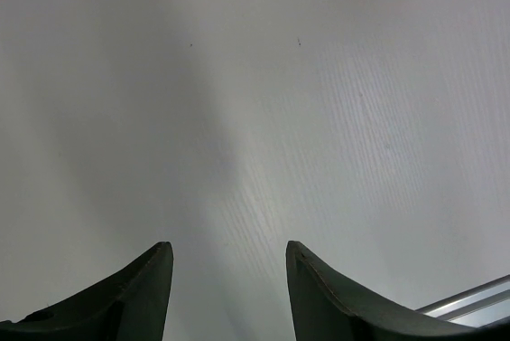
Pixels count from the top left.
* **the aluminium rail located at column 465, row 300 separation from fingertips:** 315mm
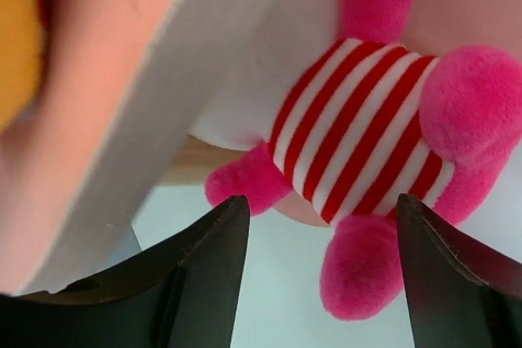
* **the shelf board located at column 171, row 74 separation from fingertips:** 92mm
